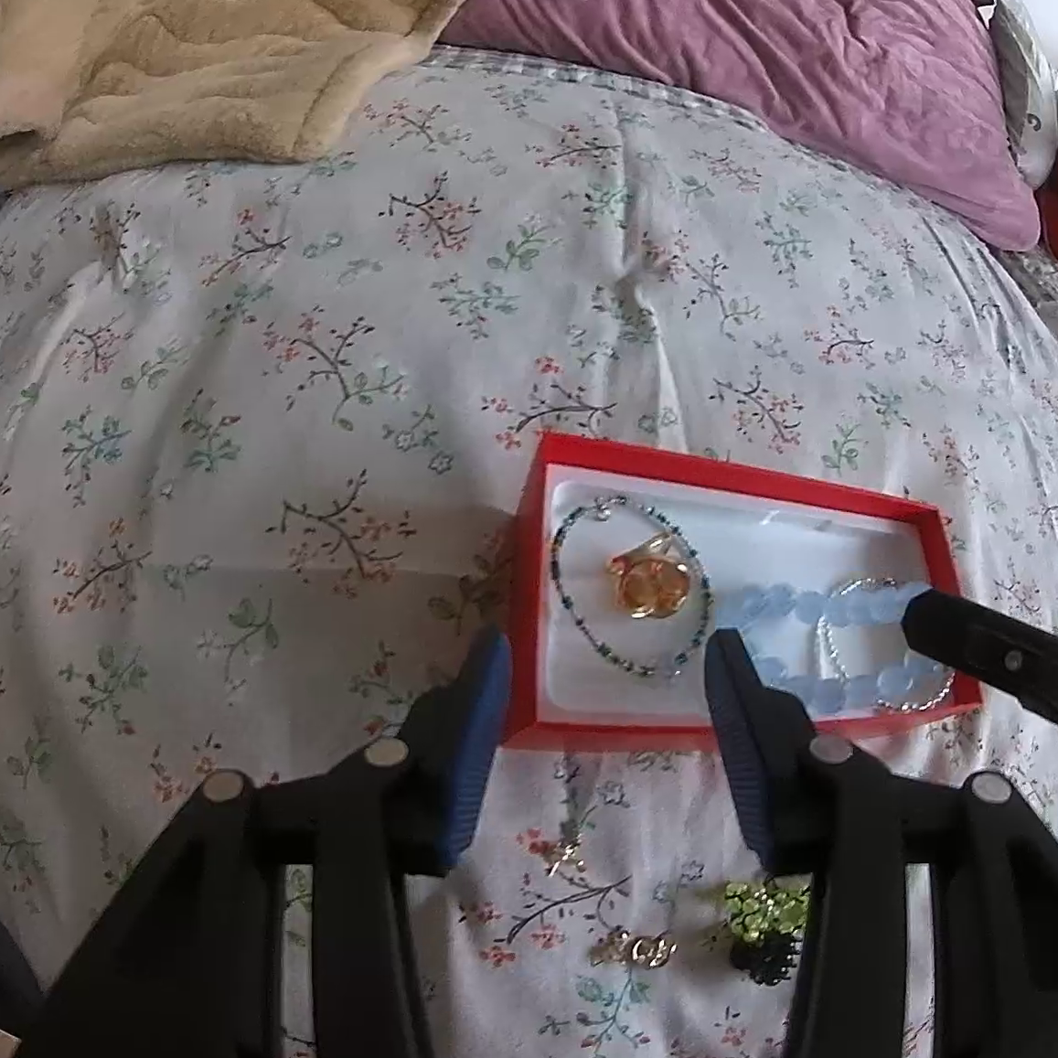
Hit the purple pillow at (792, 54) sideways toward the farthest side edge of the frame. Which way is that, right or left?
Left
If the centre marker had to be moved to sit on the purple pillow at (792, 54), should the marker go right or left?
Right
